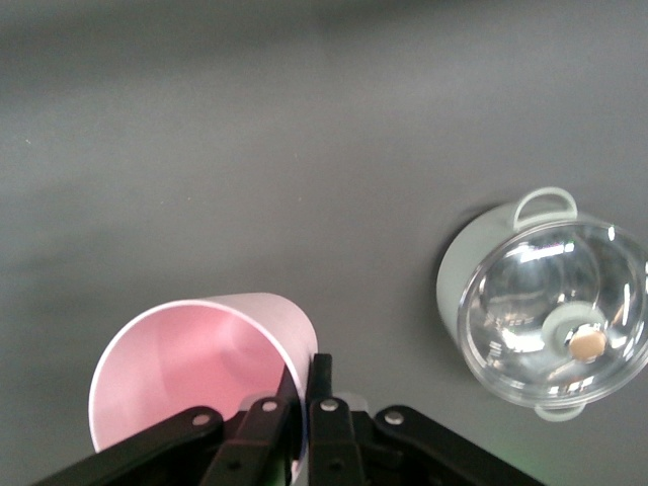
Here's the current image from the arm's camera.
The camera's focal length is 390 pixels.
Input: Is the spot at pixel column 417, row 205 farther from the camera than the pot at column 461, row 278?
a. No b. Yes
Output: b. Yes
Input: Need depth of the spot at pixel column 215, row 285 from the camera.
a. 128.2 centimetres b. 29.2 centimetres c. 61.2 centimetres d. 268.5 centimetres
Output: c. 61.2 centimetres
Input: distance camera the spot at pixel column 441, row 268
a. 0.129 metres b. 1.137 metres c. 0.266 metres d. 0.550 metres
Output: d. 0.550 metres
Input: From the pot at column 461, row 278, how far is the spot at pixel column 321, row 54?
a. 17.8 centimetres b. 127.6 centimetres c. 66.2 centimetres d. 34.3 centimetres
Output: d. 34.3 centimetres
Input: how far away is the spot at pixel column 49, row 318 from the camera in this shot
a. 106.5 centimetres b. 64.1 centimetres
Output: b. 64.1 centimetres
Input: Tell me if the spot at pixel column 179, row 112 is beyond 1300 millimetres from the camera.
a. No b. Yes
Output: a. No
